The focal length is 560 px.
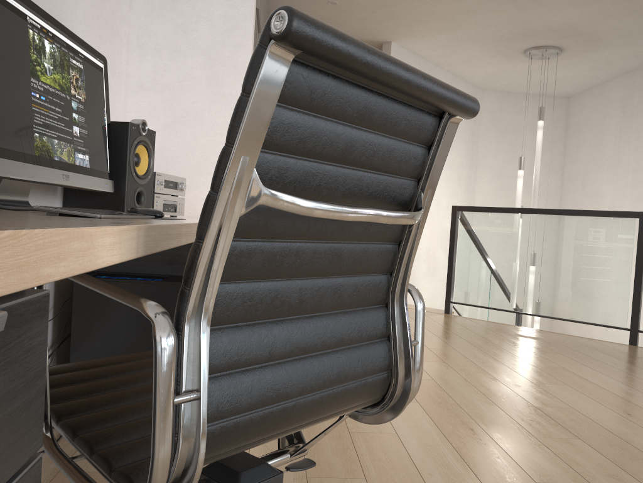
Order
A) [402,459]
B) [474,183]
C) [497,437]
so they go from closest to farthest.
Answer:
[402,459], [497,437], [474,183]

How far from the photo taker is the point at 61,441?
5.96 ft

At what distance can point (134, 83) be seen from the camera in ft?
8.97

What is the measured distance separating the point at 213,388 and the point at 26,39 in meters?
1.14

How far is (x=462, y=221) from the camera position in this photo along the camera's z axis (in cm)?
509

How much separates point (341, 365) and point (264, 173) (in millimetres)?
368

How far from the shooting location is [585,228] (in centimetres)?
441

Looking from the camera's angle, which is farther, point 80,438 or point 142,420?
point 142,420

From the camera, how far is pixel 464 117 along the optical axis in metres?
0.92

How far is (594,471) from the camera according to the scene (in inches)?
73.0

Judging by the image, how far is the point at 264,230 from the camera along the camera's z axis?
2.36 ft

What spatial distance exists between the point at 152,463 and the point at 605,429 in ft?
7.21

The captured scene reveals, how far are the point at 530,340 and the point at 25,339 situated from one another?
13.6 feet

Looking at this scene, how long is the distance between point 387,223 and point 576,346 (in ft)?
12.2

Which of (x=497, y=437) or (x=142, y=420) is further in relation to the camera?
(x=497, y=437)

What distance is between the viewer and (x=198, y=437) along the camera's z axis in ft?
2.11

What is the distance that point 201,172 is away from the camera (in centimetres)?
278

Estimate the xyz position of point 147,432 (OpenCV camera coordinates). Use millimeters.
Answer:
(-257, 282, 825)

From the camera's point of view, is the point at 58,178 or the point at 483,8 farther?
the point at 483,8

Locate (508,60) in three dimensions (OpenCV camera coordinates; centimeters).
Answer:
(208, -201, 621)

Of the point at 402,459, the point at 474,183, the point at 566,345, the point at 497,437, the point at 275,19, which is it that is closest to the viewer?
the point at 275,19

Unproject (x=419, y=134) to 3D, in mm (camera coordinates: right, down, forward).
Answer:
(157, -172, 894)

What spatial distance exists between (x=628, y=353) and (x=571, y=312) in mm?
646
